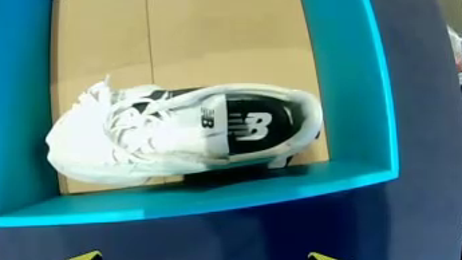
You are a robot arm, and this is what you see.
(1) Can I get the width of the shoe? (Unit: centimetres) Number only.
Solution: 7.3
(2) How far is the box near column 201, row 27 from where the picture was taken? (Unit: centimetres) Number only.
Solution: 33.4
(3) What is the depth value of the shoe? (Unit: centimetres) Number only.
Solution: 25.2
